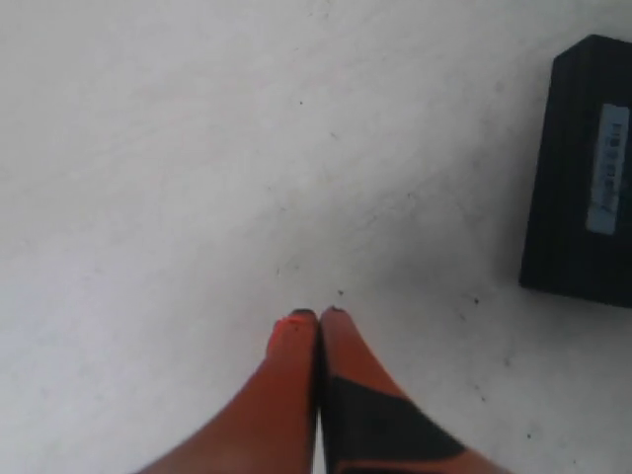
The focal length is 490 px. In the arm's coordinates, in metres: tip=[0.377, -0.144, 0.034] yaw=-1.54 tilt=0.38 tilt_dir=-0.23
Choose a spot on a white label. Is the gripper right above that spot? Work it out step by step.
White label: at (615, 118)
Spot straight below the gripper: (306, 309)
Offset right in the image ≈ 0.090 m
Offset up in the image ≈ 0.061 m
Image right, in the arm's axes = (cos(yaw), sin(yaw)) = (cos(-1.54), sin(-1.54)) = (0.031, -1.000)
Image up, in the arm's axes = (-sin(yaw), cos(yaw)) = (1.000, 0.031)
Move = offset right × image right + offset up × image up = 0.090 × (0.031, -1.000) + 0.061 × (1.000, 0.031) = (0.064, -0.088) m
Target = tip + move = (0.377, -0.144) + (0.064, -0.088) = (0.441, -0.232) m
Distance to move = √(0.064² + (-0.088)²) = 0.109 m
Lined up (within 0.02 m)? 0.109 ≥ 0.02, so no
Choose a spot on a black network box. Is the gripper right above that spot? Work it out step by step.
Black network box: at (578, 246)
Spot straight below the gripper: (306, 309)
Offset right in the image ≈ 0.078 m
Offset up in the image ≈ 0.024 m
Image right, in the arm's axes = (cos(yaw), sin(yaw)) = (cos(-1.54), sin(-1.54)) = (0.031, -1.000)
Image up, in the arm's axes = (-sin(yaw), cos(yaw)) = (1.000, 0.031)
Move = offset right × image right + offset up × image up = 0.078 × (0.031, -1.000) + 0.024 × (1.000, 0.031) = (0.026, -0.077) m
Target = tip + move = (0.377, -0.144) + (0.026, -0.077) = (0.403, -0.221) m
Distance to move = √(0.026² + (-0.077)²) = 0.081 m
Lined up (within 0.02 m)? 0.081 ≥ 0.02, so no
